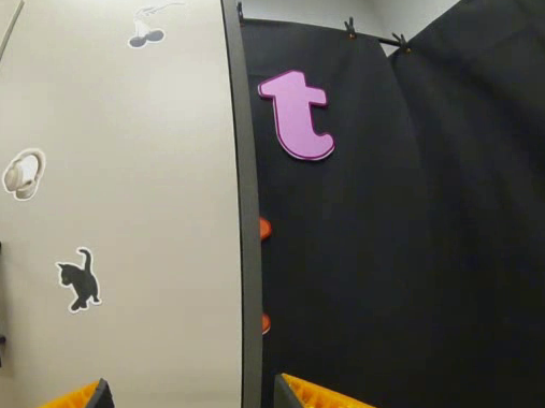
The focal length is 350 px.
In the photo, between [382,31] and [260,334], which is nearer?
[260,334]

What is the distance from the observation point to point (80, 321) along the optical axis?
23.2cm

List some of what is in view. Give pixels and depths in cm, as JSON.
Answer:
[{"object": "pale shoe cabinet", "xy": [142, 202], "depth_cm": 26.6}]

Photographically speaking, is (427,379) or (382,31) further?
(382,31)

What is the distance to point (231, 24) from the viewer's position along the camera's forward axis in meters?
0.329

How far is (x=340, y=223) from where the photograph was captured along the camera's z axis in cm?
80.9

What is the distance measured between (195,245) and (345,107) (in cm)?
75.8

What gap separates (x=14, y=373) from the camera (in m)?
0.203

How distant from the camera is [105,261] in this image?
0.249 metres

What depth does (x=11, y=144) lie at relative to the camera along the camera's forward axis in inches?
9.63

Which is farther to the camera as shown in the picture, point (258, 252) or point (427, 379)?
point (427, 379)

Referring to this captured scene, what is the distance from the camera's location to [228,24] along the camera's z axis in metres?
0.328

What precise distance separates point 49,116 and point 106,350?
0.248m

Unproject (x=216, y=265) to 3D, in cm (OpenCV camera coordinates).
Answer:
(-4.5, 5.7, 27.2)

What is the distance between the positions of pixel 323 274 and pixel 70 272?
0.620 m

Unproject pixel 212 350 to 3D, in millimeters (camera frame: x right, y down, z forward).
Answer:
(-44, 138, 257)

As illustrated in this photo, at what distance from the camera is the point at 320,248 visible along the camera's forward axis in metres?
0.791

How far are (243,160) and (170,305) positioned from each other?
0.152 metres
